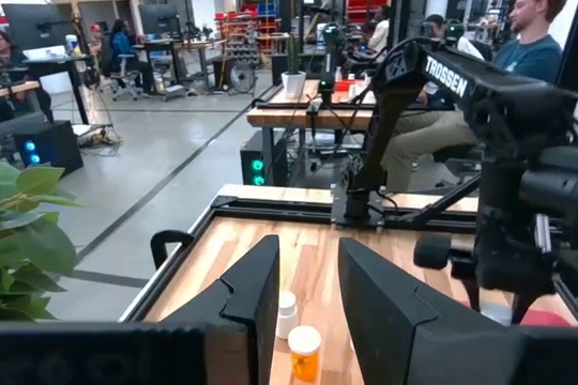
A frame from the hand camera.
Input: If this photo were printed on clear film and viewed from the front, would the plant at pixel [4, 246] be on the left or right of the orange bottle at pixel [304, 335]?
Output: Left.
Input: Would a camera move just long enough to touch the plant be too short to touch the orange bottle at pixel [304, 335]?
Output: Yes.
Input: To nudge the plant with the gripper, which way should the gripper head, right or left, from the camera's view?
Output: Left.
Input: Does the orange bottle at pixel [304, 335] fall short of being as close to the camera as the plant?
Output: Yes.
